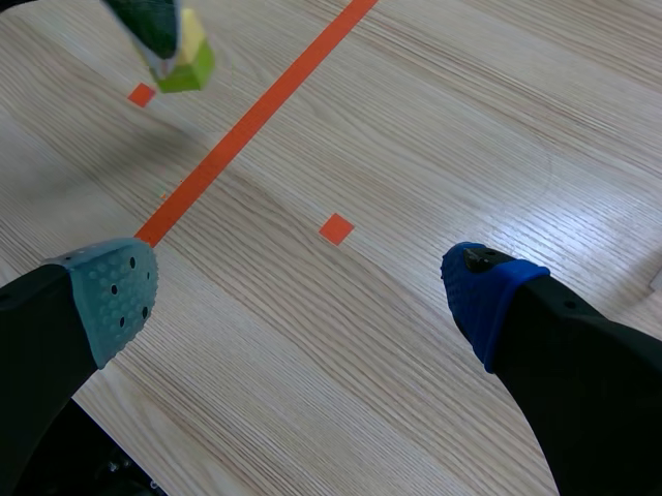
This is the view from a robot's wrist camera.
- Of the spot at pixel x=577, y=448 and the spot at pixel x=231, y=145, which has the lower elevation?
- the spot at pixel x=231, y=145
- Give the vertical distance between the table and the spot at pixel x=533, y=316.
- approximately 201 millimetres
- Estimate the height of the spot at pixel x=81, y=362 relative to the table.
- approximately 197 millimetres
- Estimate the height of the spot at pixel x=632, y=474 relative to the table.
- approximately 216 millimetres
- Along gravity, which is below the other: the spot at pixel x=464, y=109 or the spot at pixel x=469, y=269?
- the spot at pixel x=464, y=109
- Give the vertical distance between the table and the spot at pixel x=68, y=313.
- approximately 206 millimetres
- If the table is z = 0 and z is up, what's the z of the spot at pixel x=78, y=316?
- approximately 202 millimetres
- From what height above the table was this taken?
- approximately 287 millimetres
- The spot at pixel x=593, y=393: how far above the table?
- approximately 213 millimetres
